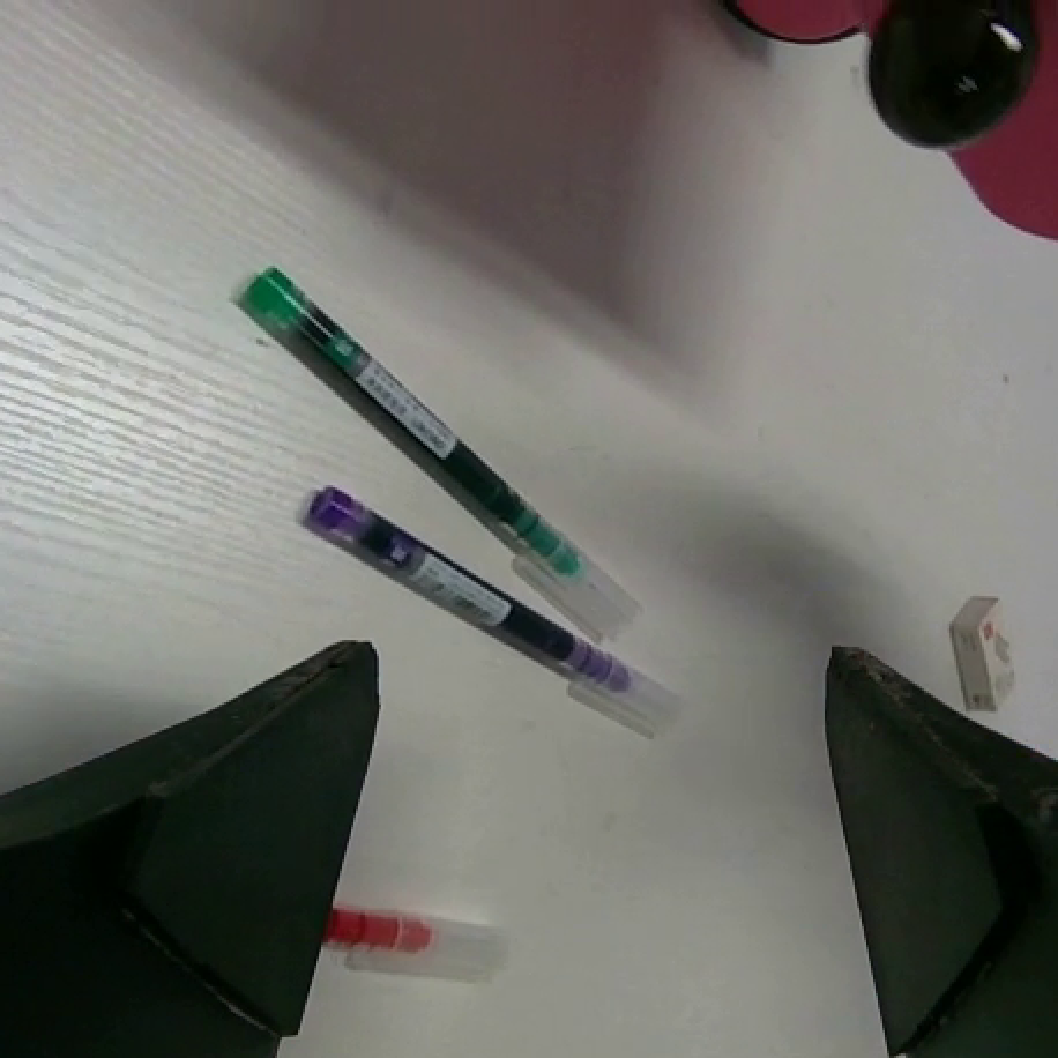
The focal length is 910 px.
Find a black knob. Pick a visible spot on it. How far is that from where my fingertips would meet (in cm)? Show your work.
Where the fingertips would meet: at (597, 665), depth ≈ 14.9 cm
Black knob: at (952, 63), depth ≈ 15.8 cm
Ahead = object depth - fingertip depth = 15.8 - 14.9 = 0.9 cm
Right of the fingertips ≈ 6.2 cm
Down from the fingertips ≈ -10.5 cm
Total distance = √(ahead² + right² + down²) = √(0.9² + 6.2² + (-10.5)²) = 12.2 cm
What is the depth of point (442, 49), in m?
0.23
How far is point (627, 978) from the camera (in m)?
0.29
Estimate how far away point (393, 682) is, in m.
0.23
